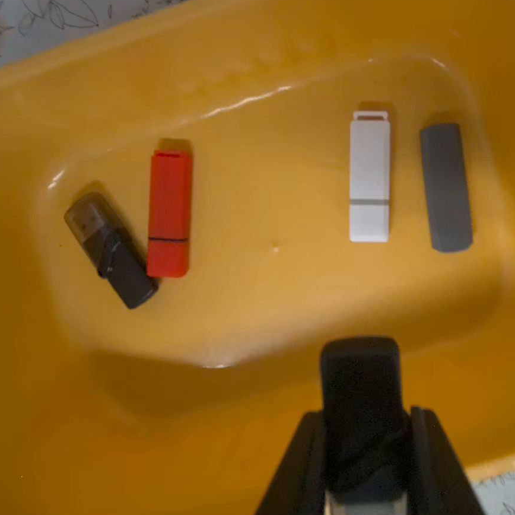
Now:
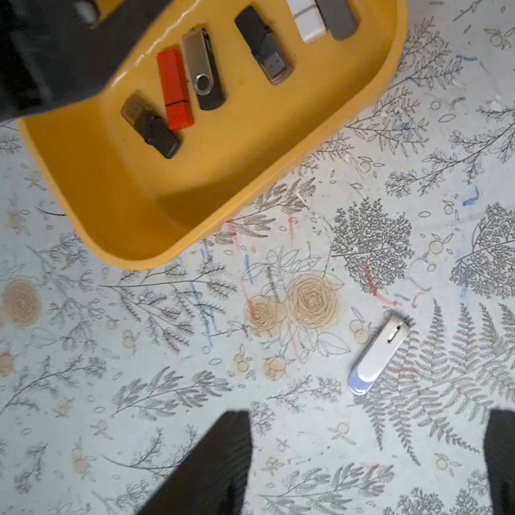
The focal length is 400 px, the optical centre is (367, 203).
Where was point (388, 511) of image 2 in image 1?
out of view
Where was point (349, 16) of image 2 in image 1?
[468, 229]
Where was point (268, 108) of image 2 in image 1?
[304, 294]
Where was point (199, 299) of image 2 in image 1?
hidden
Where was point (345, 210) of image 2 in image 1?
hidden
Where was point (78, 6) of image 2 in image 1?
moved
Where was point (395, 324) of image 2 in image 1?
out of view
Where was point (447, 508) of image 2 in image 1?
out of view
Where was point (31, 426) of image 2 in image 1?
out of view
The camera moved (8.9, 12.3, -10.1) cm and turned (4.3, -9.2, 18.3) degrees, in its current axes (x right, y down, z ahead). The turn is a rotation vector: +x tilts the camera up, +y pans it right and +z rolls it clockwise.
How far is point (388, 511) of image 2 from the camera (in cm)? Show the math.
Match in image 1: out of view, so can't triangulate
Estimated depth ≈ 29.1 cm
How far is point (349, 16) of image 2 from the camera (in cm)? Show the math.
Match in image 1: (468, 229)
Lens distortion: small, but non-square pixels can throw off triangulation
Estimated depth ≈ 27.2 cm
